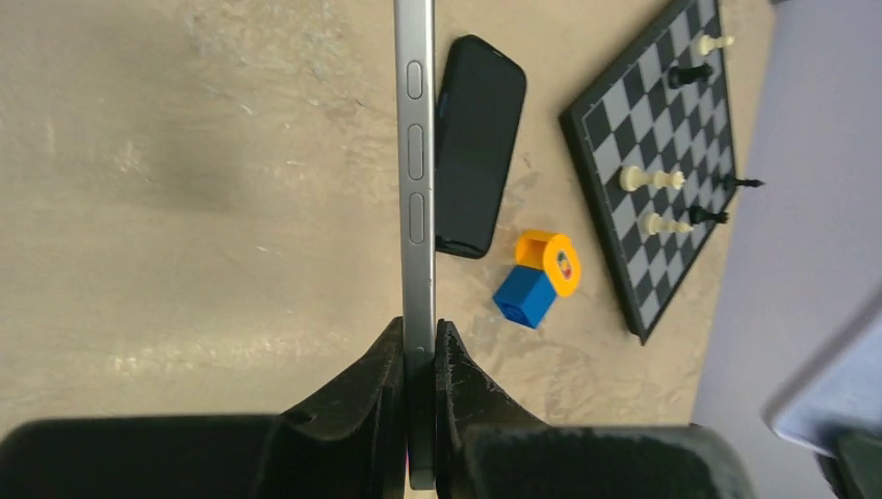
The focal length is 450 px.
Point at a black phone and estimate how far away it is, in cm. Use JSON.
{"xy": [482, 93], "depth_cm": 31.7}
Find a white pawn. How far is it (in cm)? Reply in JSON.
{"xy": [634, 177], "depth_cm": 43.3}
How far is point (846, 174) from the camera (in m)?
0.652
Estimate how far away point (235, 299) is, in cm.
24.2
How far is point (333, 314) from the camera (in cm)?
28.2
